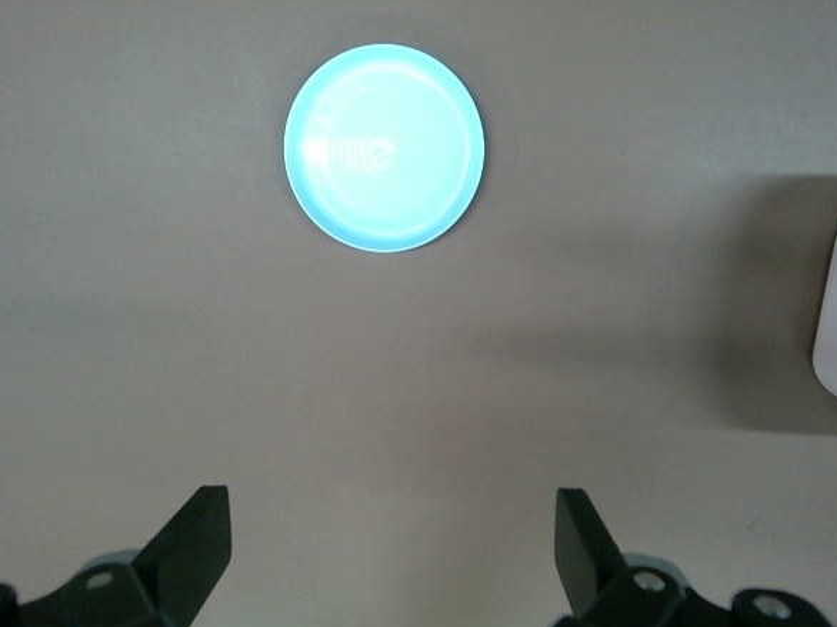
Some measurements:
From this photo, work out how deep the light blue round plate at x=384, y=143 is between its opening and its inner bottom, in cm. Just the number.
1.1
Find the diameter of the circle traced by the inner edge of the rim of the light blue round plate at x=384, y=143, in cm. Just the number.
17.3
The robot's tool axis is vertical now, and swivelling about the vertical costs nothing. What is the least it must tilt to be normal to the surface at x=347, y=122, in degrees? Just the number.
2
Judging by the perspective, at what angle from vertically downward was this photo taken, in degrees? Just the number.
13
